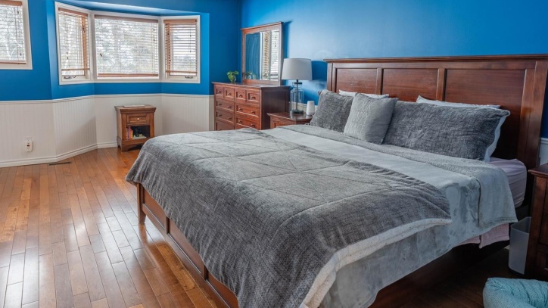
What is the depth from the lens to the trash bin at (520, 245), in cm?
225.4
